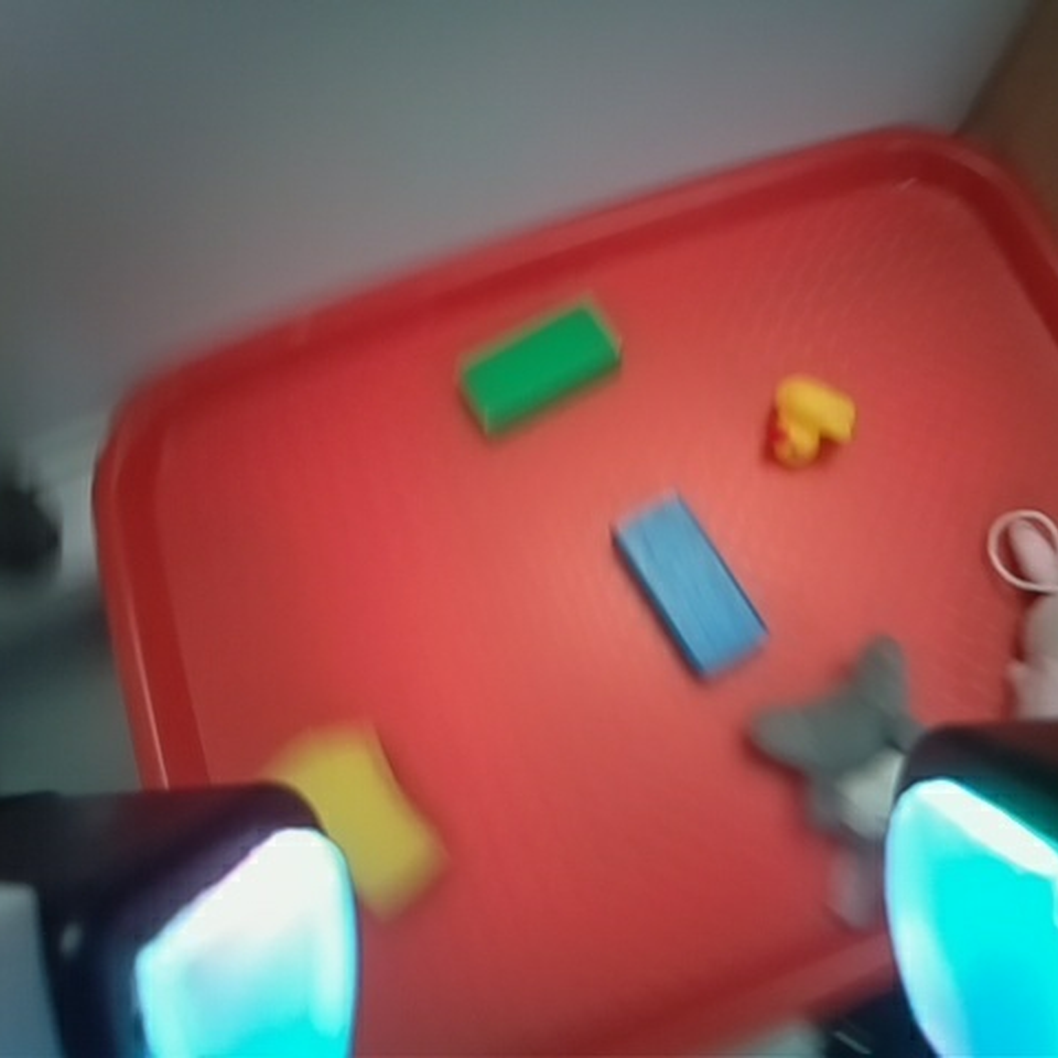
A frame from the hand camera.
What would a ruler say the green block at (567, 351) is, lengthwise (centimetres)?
6.6 cm.
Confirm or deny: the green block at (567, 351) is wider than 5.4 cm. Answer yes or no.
No.
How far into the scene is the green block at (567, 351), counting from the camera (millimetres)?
311 mm.
